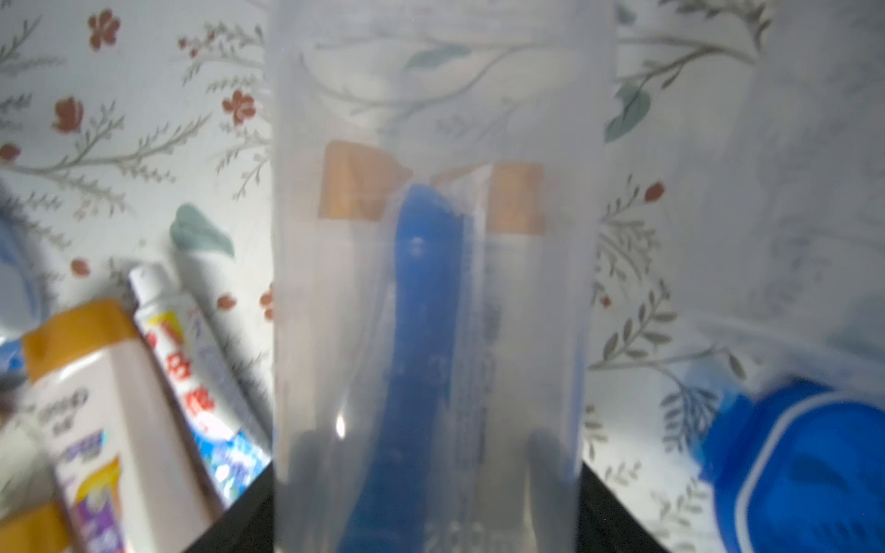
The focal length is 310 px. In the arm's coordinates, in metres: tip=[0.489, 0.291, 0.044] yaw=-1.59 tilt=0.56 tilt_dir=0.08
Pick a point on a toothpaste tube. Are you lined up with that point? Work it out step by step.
Toothpaste tube: at (225, 429)
Spot straight below the gripper: (435, 413)
Gap right in the image ≈ -0.077 m
Gap up in the image ≈ -0.002 m
Image right, in the arm's axes = (cos(yaw), sin(yaw)) = (cos(-1.59), sin(-1.59)) = (-0.019, -1.000)
Image up, in the arm's axes = (-sin(yaw), cos(yaw)) = (1.000, -0.019)
Move = gap right * image right + gap up * image up = -0.077 * (-0.019, -1.000) + (-0.002) * (1.000, -0.019) = (-0.001, 0.077) m
Target = tip + move = (0.489, 0.291) + (-0.001, 0.077) = (0.488, 0.368) m
Distance to move = sqrt((-0.001)^2 + 0.077^2) = 0.077 m
Lined up (within 0.02 m)? 0.077 >= 0.02, so no
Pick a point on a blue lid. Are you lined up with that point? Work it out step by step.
Blue lid: at (791, 452)
Spot straight below the gripper: (435, 413)
Gap right in the image ≈ 0.131 m
Gap up in the image ≈ -0.008 m
Image right, in the arm's axes = (cos(yaw), sin(yaw)) = (cos(-1.59), sin(-1.59)) = (-0.019, -1.000)
Image up, in the arm's axes = (-sin(yaw), cos(yaw)) = (1.000, -0.019)
Move = gap right * image right + gap up * image up = 0.131 * (-0.019, -1.000) + (-0.008) * (1.000, -0.019) = (-0.010, -0.131) m
Target = tip + move = (0.489, 0.291) + (-0.010, -0.131) = (0.479, 0.160) m
Distance to move = sqrt((-0.010)^2 + (-0.131)^2) = 0.131 m
Lined up (within 0.02 m)? 0.131 >= 0.02, so no
